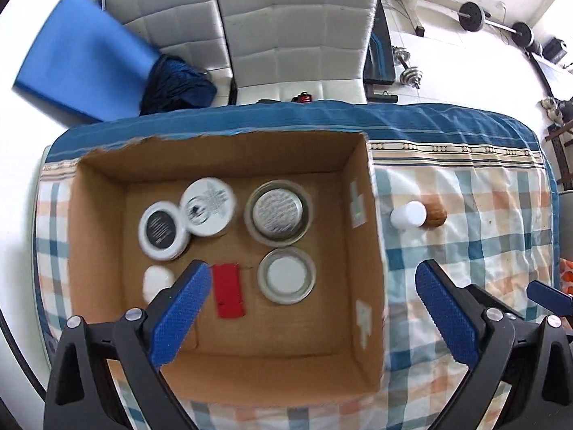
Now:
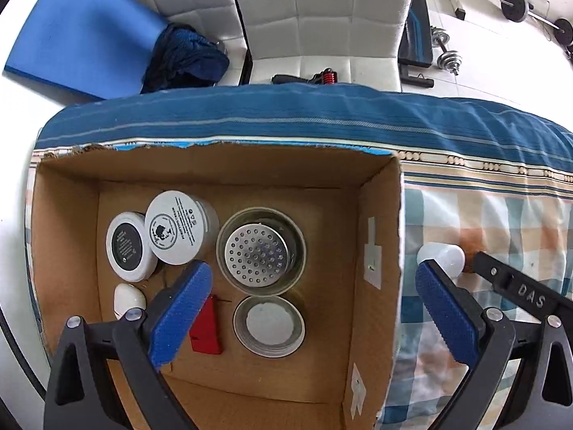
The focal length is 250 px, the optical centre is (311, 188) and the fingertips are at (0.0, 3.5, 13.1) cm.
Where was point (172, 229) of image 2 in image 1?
[206, 207]
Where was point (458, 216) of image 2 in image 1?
[418, 186]
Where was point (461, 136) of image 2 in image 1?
[412, 129]
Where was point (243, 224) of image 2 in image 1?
[265, 193]
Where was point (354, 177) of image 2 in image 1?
[336, 158]
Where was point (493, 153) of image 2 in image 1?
[440, 139]
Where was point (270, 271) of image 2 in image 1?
[288, 224]
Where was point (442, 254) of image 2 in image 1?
[407, 209]
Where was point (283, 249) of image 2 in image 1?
[295, 206]
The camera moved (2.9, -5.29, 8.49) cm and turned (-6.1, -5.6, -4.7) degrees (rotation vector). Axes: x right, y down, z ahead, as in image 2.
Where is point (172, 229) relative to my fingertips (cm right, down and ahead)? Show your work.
Same point in image 1: (206, 207)
Lens distortion: too large to triangulate
Depth by eye: about 19.5 cm
Right of the camera: about -12.3 cm
Down from the camera: about 3.6 cm
From the fingertips = (right, down, depth) - fingertips = (-12.3, 3.6, 19.5) - (0.0, 3.5, 13.1) = (-12.3, 0.1, 6.4) cm
Would the fingertips close on that exact spot? no
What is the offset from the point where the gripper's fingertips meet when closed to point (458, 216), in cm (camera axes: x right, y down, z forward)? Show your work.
Same point in image 1: (418, 186)
Lens distortion: too large to triangulate
Depth by eye: about 22.5 cm
Right of the camera: about 15.3 cm
Down from the camera: about 2.9 cm
From the fingertips = (right, down, depth) - fingertips = (15.3, 2.9, 22.5) - (0.0, 3.5, 13.1) = (15.3, -0.6, 9.4) cm
Would the fingertips close on that exact spot? no
